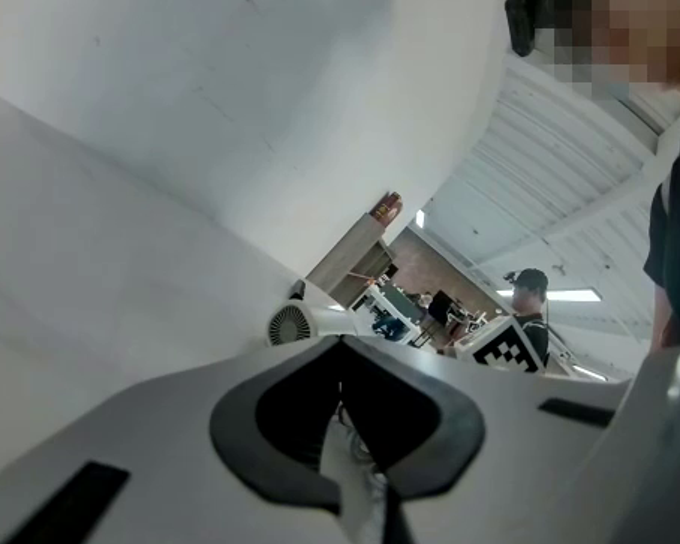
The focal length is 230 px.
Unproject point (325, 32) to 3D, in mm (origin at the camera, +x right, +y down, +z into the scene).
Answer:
(-27, -435, 273)

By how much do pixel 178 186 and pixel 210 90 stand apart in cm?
18.1

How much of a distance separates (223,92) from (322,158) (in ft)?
1.066

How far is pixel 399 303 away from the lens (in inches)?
134.60

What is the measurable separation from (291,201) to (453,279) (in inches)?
179.53

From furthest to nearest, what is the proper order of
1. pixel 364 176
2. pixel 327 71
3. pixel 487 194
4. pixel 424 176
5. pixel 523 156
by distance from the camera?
pixel 487 194, pixel 523 156, pixel 424 176, pixel 364 176, pixel 327 71

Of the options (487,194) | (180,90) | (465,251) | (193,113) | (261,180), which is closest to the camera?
(180,90)

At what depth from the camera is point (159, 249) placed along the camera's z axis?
0.747 feet

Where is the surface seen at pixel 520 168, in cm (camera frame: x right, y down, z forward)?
(189.4, -99.0, 181.1)

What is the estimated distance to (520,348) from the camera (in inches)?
6.95

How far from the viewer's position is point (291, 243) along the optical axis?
780 mm

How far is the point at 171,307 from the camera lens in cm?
19.2

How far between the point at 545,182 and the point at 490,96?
1.178 m

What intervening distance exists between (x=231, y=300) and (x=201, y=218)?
19.8 centimetres

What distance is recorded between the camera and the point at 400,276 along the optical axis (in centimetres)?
472.9

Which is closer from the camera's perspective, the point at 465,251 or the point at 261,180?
the point at 261,180

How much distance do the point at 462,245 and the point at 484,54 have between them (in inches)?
177.28

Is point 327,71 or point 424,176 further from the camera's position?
point 424,176

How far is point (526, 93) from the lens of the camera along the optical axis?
3.501 ft

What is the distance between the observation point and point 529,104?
112.9cm

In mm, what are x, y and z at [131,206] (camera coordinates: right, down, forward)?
(-270, -72, 221)

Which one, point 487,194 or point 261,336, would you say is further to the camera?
point 487,194

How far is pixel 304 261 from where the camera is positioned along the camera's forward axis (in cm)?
96.7
